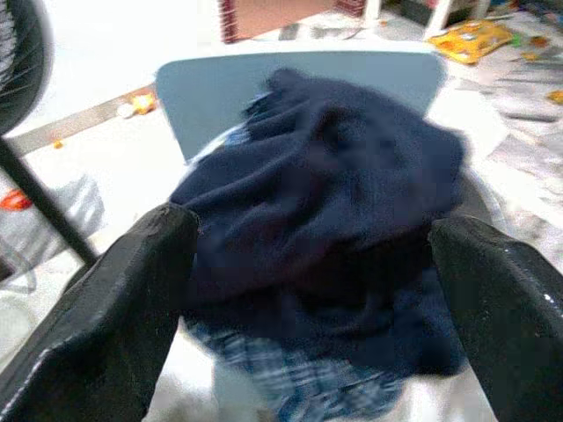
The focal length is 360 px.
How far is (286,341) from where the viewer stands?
0.803 feet

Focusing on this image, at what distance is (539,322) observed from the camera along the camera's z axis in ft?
0.199

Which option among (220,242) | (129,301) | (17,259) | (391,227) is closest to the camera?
(129,301)

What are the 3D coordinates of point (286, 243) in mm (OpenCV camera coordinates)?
(2, 18, 192)

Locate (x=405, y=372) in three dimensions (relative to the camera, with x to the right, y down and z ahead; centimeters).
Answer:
(8.0, 10.5, 23.0)

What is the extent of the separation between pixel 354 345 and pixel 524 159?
1.315 metres

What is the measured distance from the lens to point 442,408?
24.1 cm

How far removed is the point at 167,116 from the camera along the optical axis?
0.465m

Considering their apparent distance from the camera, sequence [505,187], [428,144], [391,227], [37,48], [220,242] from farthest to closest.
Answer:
[505,187] > [37,48] > [428,144] > [220,242] > [391,227]

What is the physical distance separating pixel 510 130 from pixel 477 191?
3.964ft

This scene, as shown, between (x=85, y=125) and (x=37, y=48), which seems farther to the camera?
(x=85, y=125)

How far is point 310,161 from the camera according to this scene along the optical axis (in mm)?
181

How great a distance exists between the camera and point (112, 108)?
4.289ft

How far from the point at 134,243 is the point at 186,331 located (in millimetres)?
217

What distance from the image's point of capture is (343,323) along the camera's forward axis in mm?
235

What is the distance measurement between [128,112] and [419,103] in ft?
3.817

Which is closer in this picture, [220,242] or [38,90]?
[220,242]

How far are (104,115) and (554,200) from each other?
1.575 m

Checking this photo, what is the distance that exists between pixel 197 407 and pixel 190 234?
77.4cm

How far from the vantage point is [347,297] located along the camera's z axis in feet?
0.764

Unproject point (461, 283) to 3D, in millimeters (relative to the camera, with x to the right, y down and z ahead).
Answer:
(44, 18, 87)

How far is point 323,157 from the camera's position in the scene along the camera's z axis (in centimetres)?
18.4

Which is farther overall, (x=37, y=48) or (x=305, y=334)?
(x=37, y=48)
